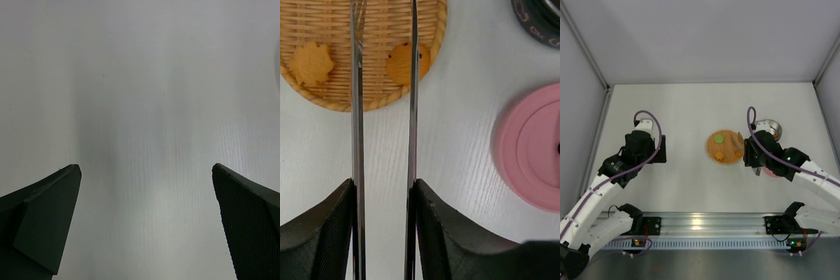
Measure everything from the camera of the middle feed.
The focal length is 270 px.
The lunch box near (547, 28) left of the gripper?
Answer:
No.
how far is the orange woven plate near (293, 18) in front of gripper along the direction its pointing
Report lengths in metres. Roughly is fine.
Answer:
0.19 meters ahead.
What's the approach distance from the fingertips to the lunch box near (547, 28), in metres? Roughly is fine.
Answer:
0.13 meters or so.
